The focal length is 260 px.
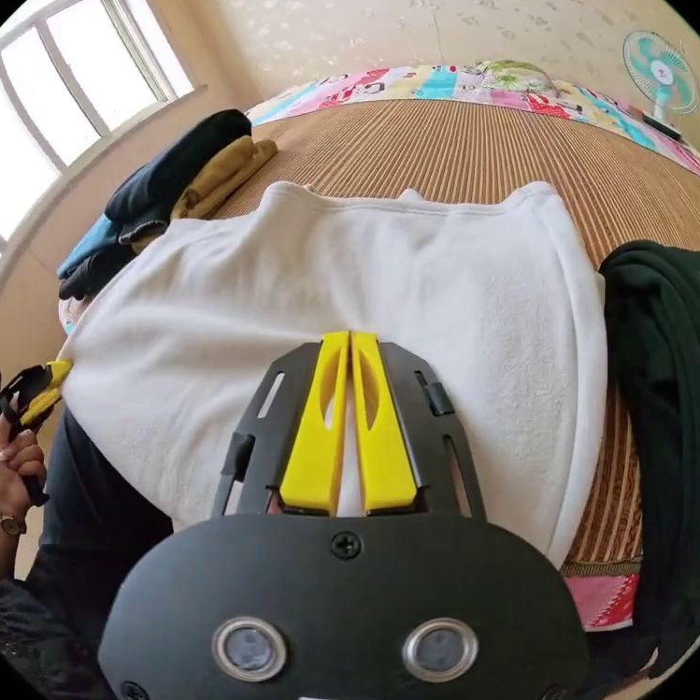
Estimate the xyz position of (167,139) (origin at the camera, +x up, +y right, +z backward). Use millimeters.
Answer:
(1103, -961, -911)

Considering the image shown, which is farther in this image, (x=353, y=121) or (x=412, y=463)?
(x=353, y=121)

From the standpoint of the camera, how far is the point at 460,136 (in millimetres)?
319

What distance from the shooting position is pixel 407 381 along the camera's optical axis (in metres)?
0.093

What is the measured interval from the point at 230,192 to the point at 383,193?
0.301 m

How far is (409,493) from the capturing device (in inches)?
2.40

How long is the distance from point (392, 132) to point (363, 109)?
229 millimetres

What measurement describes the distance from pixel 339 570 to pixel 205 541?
0.029 meters

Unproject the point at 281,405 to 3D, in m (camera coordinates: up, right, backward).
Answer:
(-0.018, -0.022, -0.084)

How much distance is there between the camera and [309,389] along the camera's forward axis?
0.297ft

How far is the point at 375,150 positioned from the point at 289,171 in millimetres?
146

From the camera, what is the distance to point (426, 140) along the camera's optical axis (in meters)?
0.332

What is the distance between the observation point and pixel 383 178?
293 millimetres

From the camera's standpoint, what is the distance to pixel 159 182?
1.039 ft

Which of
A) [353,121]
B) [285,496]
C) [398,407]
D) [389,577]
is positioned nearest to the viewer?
[389,577]

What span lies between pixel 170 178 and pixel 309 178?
0.249 meters

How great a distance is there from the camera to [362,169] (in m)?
0.317

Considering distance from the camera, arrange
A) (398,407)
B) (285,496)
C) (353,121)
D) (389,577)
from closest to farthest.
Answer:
(389,577) → (285,496) → (398,407) → (353,121)

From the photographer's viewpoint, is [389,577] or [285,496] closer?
[389,577]

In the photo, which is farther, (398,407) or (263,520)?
(398,407)

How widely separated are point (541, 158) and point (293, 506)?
1.536 ft

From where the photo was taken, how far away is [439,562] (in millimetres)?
41

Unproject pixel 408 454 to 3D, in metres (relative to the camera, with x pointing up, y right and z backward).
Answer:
(-0.030, 0.017, -0.070)
